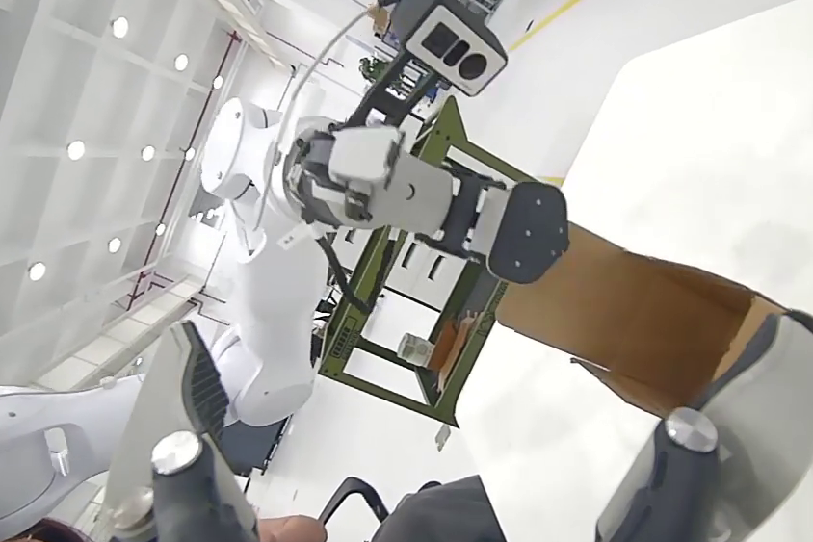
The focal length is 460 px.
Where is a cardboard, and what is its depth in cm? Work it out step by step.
Position in the image: (654, 327)
Endpoints: (600, 378), (668, 262)
Span in pixels = √((668 − 600)² + (378 − 262)²) = 134 px
Physical span ≈ 9.0 cm
Depth = focal length × physical span ÷ span in pixels = 460 × 9.0 ÷ 134 = 30.9 cm
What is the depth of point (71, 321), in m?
5.364
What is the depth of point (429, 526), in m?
0.660
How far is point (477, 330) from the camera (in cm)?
113.0
